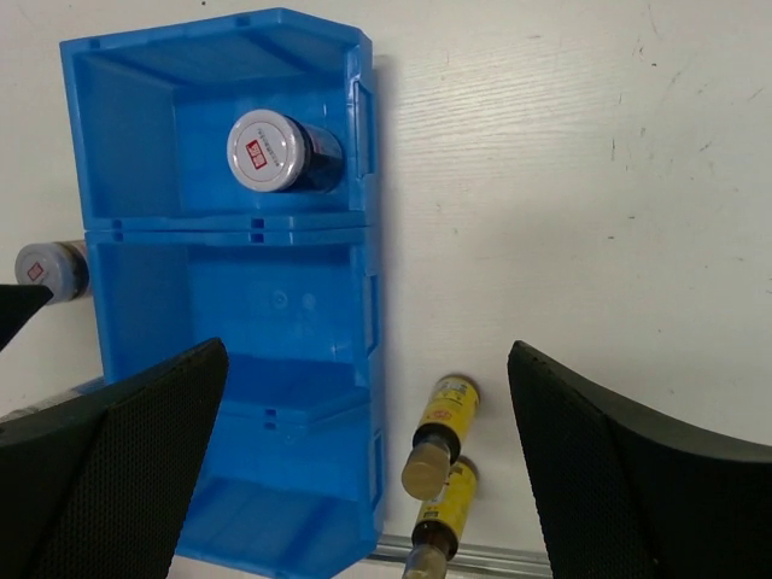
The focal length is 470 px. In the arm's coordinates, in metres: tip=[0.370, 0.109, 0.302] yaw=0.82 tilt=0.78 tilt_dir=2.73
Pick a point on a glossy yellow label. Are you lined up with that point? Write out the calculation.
Glossy yellow label: pixel (451, 407)
Spot straight below the gripper: (479, 266)
Offset right in the image ≈ -0.009 m
Offset up in the image ≈ -0.105 m
Image right, in the arm's axes = (cos(yaw), sin(yaw)) = (cos(0.82), sin(0.82)) = (0.682, 0.731)
Image up, in the arm's axes = (-sin(yaw), cos(yaw)) = (-0.731, 0.682)
Move = offset right × image right + offset up × image up = -0.009 × (0.682, 0.731) + (-0.105) × (-0.731, 0.682) = (0.071, -0.078) m
Target = tip + move = (0.370, 0.109) + (0.071, -0.078) = (0.441, 0.031) m
Distance to move = √(0.071² + (-0.078)²) = 0.105 m
Lined up (within 0.02 m)? 0.105 ≥ 0.02, so no
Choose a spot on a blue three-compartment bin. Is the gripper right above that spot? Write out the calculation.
Blue three-compartment bin: pixel (199, 258)
Spot straight below the gripper: (479, 266)
Offset right in the image ≈ -0.294 m
Offset up in the image ≈ -0.003 m
Image right, in the arm's axes = (cos(yaw), sin(yaw)) = (cos(0.82), sin(0.82)) = (0.682, 0.731)
Image up, in the arm's axes = (-sin(yaw), cos(yaw)) = (-0.731, 0.682)
Move = offset right × image right + offset up × image up = -0.294 × (0.682, 0.731) + (-0.003) × (-0.731, 0.682) = (-0.198, -0.217) m
Target = tip + move = (0.370, 0.109) + (-0.198, -0.217) = (0.172, -0.108) m
Distance to move = √((-0.198)² + (-0.217)²) = 0.294 m
Lined up (within 0.02 m)? 0.294 ≥ 0.02, so no
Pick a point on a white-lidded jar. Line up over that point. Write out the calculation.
White-lidded jar: pixel (278, 153)
Spot straight below the gripper: (479, 266)
Offset right in the image ≈ -0.139 m
Offset up in the image ≈ 0.088 m
Image right, in the arm's axes = (cos(yaw), sin(yaw)) = (cos(0.82), sin(0.82)) = (0.682, 0.731)
Image up, in the arm's axes = (-sin(yaw), cos(yaw)) = (-0.731, 0.682)
Move = offset right × image right + offset up × image up = -0.139 × (0.682, 0.731) + 0.088 × (-0.731, 0.682) = (-0.159, -0.042) m
Target = tip + move = (0.370, 0.109) + (-0.159, -0.042) = (0.211, 0.067) m
Distance to move = √((-0.159)² + (-0.042)²) = 0.164 m
Lined up already (within 0.02 m)? 0.164 ≥ 0.02, so no
